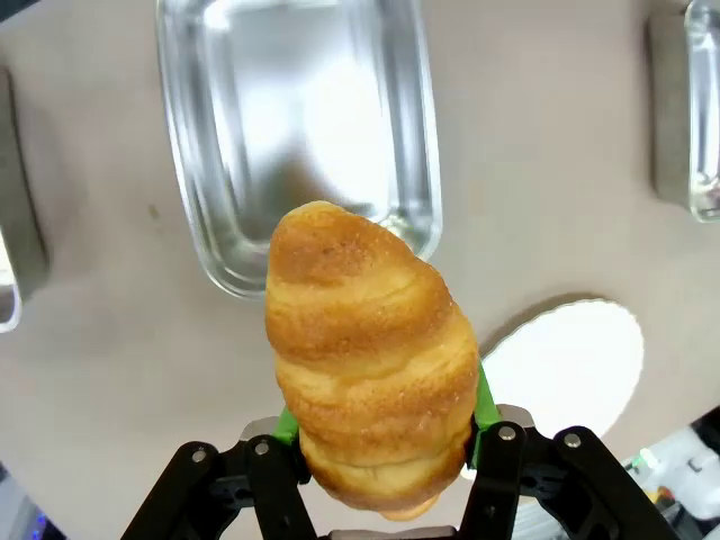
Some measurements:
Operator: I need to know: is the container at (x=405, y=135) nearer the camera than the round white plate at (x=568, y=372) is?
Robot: Yes
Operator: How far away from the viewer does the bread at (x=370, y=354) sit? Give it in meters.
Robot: 0.090 m
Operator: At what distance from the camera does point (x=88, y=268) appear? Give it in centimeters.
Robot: 24.2 cm
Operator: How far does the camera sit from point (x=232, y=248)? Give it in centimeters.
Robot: 23.2 cm
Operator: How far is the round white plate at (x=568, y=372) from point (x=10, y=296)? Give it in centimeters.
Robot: 45.3 cm
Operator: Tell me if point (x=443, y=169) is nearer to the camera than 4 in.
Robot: No
